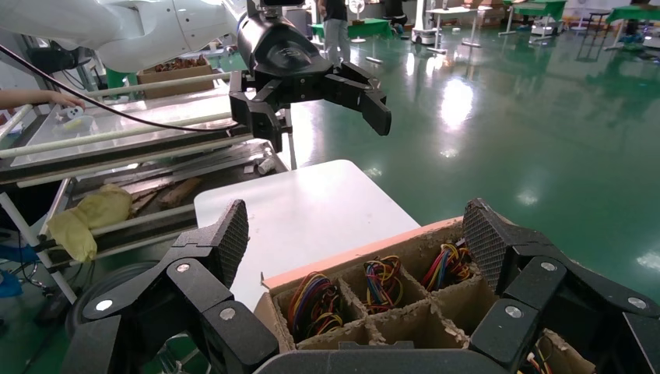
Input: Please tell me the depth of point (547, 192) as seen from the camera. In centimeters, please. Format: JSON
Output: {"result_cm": 245}
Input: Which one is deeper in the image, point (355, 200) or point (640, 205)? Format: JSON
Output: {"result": "point (640, 205)"}
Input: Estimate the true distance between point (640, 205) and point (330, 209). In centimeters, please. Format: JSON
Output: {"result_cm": 247}
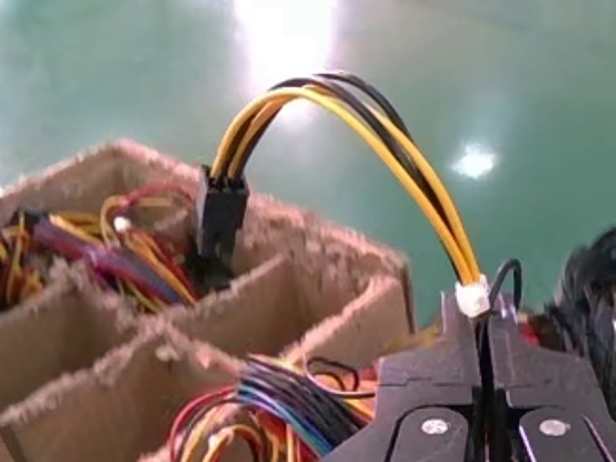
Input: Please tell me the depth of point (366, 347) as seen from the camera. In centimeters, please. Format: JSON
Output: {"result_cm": 43}
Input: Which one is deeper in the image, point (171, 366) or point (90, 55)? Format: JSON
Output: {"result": "point (90, 55)"}
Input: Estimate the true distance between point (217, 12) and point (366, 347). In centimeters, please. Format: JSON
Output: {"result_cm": 349}
